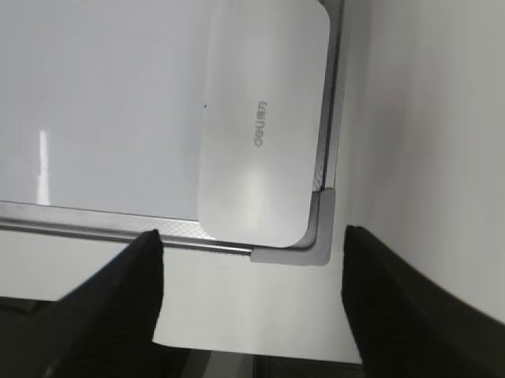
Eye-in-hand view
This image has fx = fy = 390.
* **pixel of the blackboard:** (103, 110)
